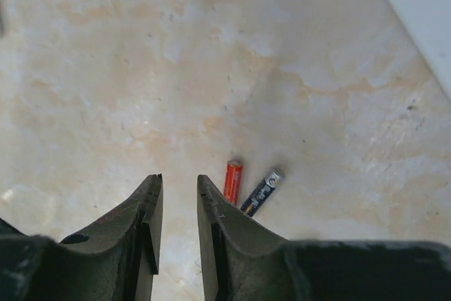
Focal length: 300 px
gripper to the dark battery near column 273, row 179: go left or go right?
right
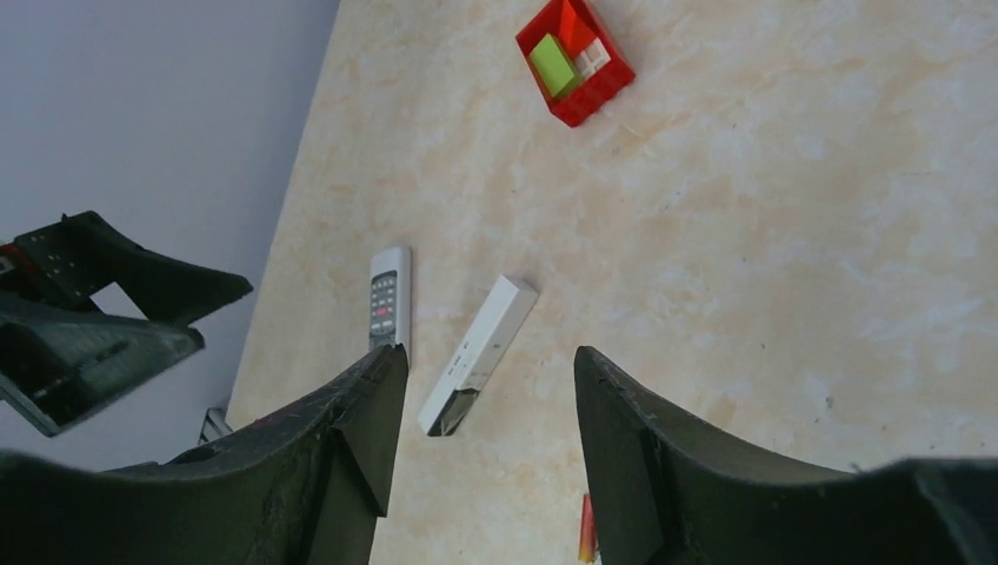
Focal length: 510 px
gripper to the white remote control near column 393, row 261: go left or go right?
left
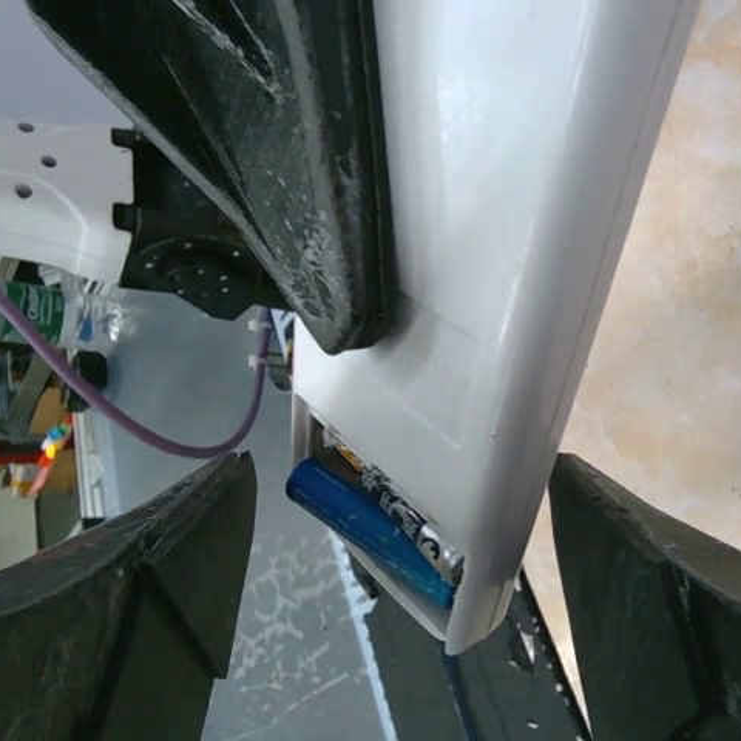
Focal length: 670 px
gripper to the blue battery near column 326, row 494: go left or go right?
left
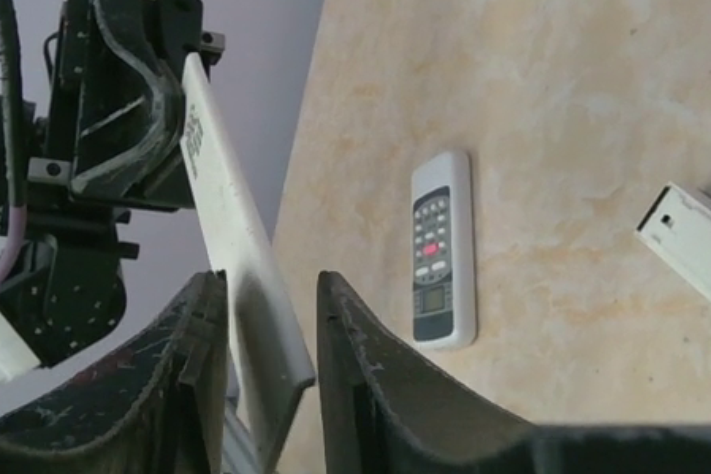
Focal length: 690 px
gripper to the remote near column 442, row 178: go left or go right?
right
